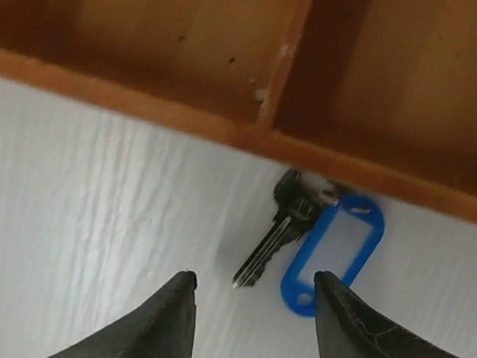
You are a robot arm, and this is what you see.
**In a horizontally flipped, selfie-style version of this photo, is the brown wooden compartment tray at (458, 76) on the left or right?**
Left

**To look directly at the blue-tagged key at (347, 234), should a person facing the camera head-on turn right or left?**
Left

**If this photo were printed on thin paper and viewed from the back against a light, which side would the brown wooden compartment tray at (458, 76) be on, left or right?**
Left

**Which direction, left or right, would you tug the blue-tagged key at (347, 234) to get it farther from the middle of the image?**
Right

